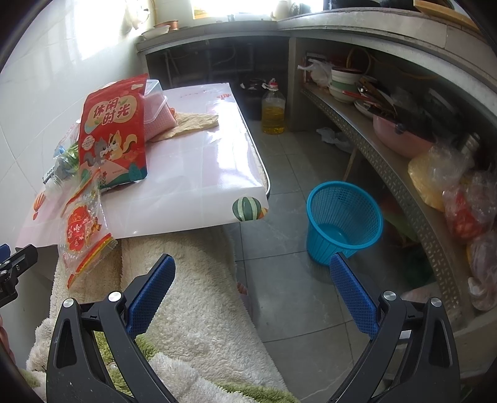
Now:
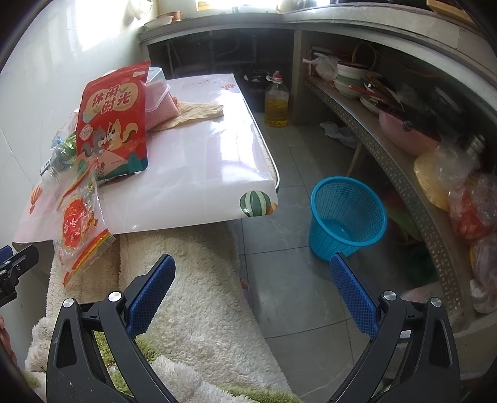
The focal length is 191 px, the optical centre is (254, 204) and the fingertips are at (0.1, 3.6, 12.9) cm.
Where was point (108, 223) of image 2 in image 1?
[110, 228]
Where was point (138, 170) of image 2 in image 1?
[138, 178]
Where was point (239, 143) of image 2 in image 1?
[235, 152]
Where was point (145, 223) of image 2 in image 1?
[145, 228]
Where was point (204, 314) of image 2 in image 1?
[201, 313]
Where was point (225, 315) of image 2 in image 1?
[220, 314]
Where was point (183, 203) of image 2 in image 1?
[181, 209]
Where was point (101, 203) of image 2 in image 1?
[103, 210]
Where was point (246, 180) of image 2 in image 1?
[239, 187]
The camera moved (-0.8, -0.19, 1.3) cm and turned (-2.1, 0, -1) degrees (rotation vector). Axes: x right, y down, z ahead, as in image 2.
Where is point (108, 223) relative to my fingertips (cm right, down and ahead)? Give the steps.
In image 1: (110, 228)
Lens distortion: too large to triangulate
Depth by eye ≈ 16.9 cm
Right of the camera ≈ -16.6 cm
Down from the camera ≈ 2.2 cm
Offset = (right, down, depth) − fingertips = (-16.6, 2.2, 16.9) − (0.1, 3.6, 12.9) = (-16.7, -1.4, 4.0) cm
Between the fingers? no
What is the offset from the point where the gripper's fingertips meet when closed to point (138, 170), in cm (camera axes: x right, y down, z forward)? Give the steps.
In image 1: (138, 178)
Lens distortion: too large to triangulate
Depth by eye ≈ 20.8 cm
Right of the camera ≈ -14.9 cm
Down from the camera ≈ -4.4 cm
Offset = (right, down, depth) − fingertips = (-14.9, -4.4, 20.8) − (0.1, 3.6, 12.9) = (-15.0, -8.0, 7.9) cm
Between the fingers? no
